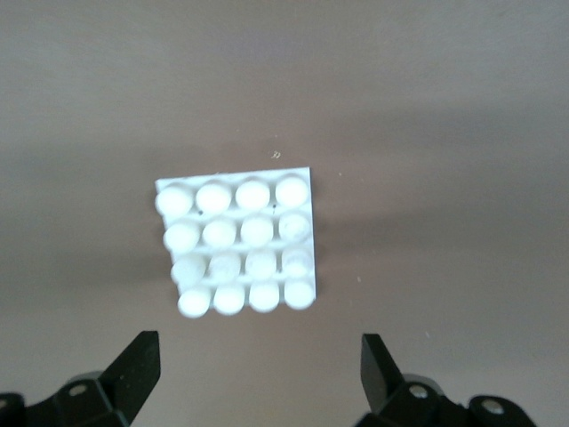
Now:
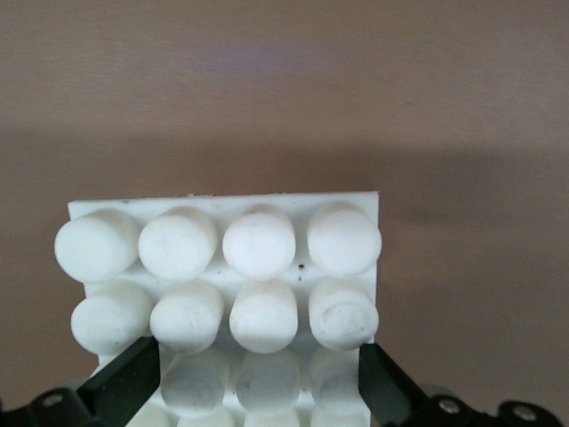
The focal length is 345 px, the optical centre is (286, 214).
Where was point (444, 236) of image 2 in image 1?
[66, 161]
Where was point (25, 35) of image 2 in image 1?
out of view
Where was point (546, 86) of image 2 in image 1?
[80, 76]
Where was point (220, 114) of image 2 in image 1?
out of view
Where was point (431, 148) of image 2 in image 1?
[37, 116]
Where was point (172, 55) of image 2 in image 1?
out of view
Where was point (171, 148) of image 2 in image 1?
out of view
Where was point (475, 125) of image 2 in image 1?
[54, 101]
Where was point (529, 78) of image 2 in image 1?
[70, 73]
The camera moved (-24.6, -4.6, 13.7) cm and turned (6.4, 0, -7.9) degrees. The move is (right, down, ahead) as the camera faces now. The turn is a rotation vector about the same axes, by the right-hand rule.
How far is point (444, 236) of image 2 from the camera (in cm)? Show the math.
Match in image 1: (66, 161)
Lens distortion: small
With the camera's turn undone = (66, 161) rotated by (-6.4, 0, 7.9) degrees = (76, 171)
Shift in x = 76 - 444 = -368 px
Pixels from centre = 76 - 286 = -210 px
Depth = (focal length · move right - pixels from centre · move ahead) / shift = (345 · (-24.6) - (-210) · 13.7) / (-368) = (-8487 - (-2877)) / (-368) = -5610 / (-368) = 15.2 cm
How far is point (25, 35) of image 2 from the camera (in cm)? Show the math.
Match in image 1: out of view, so can't triangulate
Depth ≈ 13.2 cm
